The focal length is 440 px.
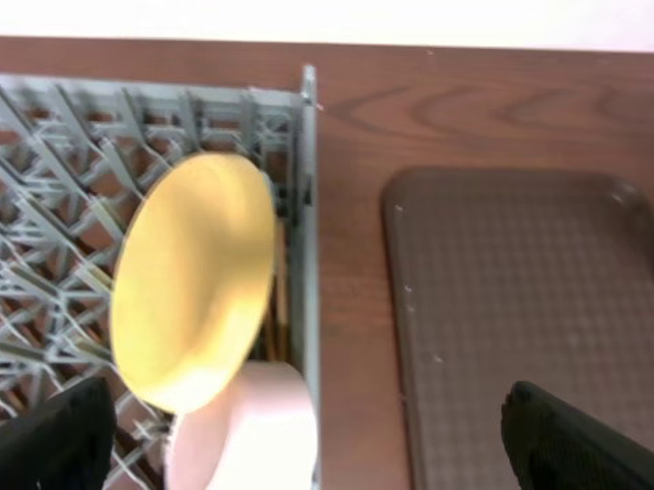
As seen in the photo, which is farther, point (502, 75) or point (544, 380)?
point (502, 75)

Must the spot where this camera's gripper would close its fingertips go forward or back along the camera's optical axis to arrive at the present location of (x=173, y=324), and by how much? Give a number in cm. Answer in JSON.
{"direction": "forward", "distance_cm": 17.2}

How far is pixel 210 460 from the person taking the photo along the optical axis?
0.254m

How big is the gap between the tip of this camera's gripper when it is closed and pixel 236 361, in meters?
0.161

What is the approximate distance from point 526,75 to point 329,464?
1.648 ft

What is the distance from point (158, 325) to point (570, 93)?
0.549 meters

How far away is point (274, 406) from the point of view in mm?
264

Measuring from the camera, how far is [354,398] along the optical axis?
38.6 centimetres

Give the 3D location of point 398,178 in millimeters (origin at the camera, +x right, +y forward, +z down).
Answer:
(75, 473, -70)

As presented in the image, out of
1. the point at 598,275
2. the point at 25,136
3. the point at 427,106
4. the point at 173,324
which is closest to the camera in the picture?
the point at 173,324

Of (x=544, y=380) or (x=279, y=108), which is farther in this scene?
(x=279, y=108)

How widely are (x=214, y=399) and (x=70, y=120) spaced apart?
29.4 cm

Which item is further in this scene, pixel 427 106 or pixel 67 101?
pixel 427 106

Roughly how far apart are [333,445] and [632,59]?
616mm

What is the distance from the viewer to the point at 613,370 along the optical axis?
427 millimetres

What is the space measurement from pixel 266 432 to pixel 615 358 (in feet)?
1.179

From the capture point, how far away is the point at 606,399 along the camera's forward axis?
1.364 ft

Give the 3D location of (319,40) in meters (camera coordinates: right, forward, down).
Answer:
(-0.009, 0.528, -0.245)

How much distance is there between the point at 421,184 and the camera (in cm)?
47.2

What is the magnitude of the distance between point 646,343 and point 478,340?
174 millimetres

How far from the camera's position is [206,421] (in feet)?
0.898

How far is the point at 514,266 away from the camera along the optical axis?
45.3 centimetres

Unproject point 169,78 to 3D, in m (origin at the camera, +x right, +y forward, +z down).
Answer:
(-0.174, 0.482, -0.185)

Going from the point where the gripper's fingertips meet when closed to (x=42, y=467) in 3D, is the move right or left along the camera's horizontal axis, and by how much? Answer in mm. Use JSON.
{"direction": "left", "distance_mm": 42}

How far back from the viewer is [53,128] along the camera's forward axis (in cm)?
42.3

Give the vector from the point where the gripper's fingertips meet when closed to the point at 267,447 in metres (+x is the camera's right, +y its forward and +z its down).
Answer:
(-0.029, 0.154, 0.081)

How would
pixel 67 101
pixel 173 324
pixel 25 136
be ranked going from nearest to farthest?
pixel 173 324
pixel 67 101
pixel 25 136
